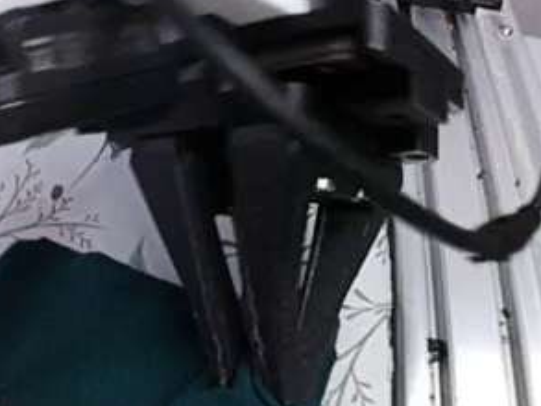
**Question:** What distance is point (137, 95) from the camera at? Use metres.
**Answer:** 0.117 metres

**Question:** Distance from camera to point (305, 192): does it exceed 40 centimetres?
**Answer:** No

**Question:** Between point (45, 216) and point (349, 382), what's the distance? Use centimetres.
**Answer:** 13.7 centimetres

